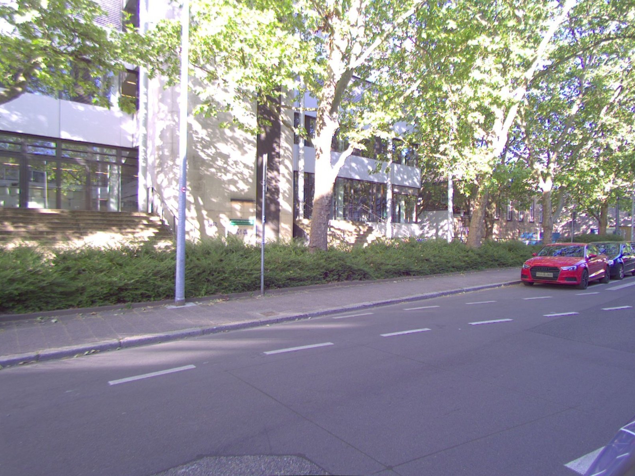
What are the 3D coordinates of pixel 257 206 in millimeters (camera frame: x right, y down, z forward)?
(-2852, -1433, 18617)

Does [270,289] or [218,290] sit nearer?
[218,290]

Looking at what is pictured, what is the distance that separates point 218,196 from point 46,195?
7732mm

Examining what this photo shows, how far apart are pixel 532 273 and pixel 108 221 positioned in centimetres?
1488

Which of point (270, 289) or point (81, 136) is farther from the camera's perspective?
point (81, 136)

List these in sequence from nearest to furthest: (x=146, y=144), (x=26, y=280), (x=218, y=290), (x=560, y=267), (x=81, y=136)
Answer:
(x=26, y=280) → (x=218, y=290) → (x=560, y=267) → (x=146, y=144) → (x=81, y=136)

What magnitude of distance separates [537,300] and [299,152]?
1459 cm

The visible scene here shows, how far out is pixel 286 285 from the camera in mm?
9977

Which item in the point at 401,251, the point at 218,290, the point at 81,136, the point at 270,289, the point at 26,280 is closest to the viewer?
the point at 26,280

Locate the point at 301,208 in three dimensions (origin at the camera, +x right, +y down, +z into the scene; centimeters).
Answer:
(-91, -157, 2145)

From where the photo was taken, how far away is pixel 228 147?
1759 centimetres

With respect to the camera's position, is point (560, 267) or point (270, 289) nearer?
point (270, 289)

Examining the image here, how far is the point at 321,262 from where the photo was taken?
1085cm

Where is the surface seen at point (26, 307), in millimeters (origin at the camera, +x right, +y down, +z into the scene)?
(-4950, 1141, 6706)

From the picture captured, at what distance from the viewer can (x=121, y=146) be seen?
19.4 m

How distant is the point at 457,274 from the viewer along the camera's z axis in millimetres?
14455

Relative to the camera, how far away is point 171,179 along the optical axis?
1647 centimetres

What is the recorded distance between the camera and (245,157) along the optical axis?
59.4 feet

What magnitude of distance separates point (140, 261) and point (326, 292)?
4.30 m

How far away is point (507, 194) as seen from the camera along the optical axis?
147 ft

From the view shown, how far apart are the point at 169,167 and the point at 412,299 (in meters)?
11.7

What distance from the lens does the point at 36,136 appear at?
56.4 feet

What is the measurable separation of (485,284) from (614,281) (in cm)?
554
